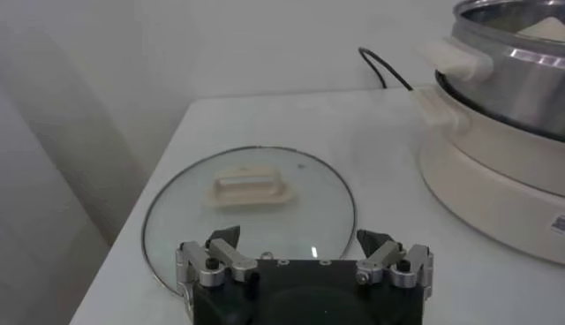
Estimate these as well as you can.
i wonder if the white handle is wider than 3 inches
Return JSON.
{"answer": false}

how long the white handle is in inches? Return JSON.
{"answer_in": 3.8}

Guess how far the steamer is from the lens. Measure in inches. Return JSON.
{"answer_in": 10.7}

